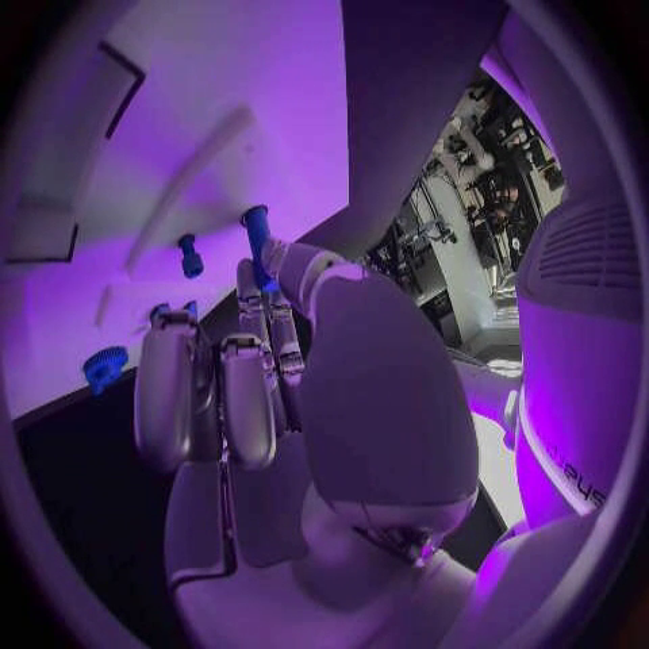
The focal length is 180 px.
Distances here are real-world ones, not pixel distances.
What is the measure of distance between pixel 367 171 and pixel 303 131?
0.10 m

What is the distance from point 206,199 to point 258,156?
0.04m

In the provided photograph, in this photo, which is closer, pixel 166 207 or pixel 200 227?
pixel 166 207

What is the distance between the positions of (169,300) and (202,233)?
0.08m

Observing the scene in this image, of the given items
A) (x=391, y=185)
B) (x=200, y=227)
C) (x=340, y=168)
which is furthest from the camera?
(x=391, y=185)

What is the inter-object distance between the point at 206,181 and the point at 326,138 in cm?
7.8

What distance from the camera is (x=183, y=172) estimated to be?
0.06 meters

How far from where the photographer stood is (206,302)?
0.681 feet

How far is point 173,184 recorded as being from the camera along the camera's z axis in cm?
6.1

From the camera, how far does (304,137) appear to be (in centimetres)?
8.8

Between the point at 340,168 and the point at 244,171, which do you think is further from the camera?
the point at 340,168

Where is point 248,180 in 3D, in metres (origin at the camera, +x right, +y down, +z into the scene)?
(-0.043, -0.067, 0.090)

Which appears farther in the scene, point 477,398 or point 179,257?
point 477,398

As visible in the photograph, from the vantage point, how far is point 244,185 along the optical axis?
91mm

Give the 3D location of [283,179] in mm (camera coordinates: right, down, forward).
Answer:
(-26, -80, 110)

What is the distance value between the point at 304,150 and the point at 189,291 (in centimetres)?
14.7

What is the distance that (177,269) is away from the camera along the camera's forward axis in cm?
11.2

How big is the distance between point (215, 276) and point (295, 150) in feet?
0.42

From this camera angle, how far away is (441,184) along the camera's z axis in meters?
2.10

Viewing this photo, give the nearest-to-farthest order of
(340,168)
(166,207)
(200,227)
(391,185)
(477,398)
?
(166,207) < (200,227) < (340,168) < (391,185) < (477,398)

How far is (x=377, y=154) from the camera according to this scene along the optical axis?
14.1 centimetres

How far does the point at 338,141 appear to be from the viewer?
0.10 metres

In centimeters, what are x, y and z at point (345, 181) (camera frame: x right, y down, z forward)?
(2.5, -11.2, 15.9)
